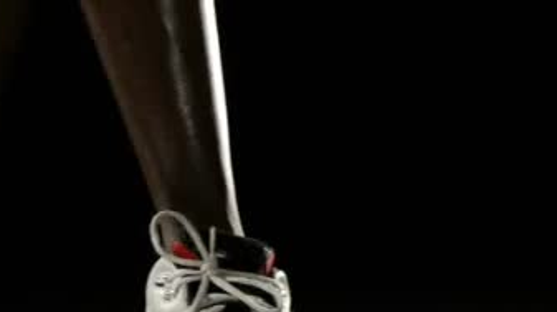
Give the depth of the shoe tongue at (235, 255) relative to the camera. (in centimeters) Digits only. 190.9
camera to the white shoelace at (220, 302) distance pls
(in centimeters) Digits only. 189.7
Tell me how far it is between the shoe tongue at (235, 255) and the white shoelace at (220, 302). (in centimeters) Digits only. 3.8
